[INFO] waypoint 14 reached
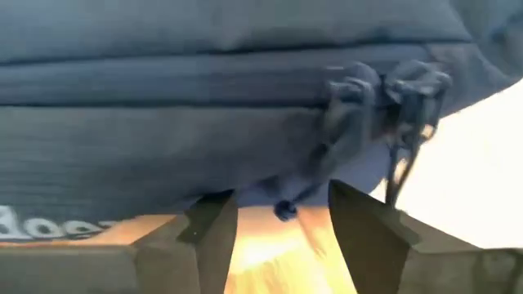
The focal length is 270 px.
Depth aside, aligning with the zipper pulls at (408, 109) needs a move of 3.6 cm right and 3.7 cm up.
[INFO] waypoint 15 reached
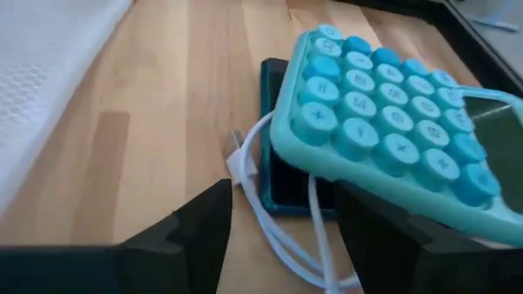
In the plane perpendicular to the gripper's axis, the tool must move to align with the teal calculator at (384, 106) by 5.4 cm right and 2.7 cm up.
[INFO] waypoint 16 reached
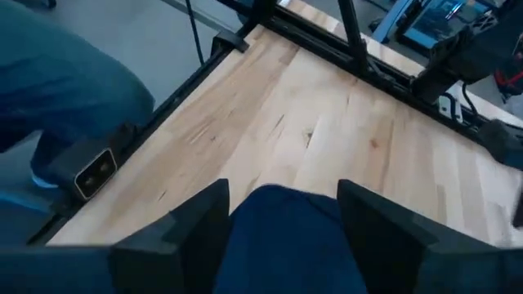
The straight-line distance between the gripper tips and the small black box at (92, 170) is 21.1 cm.
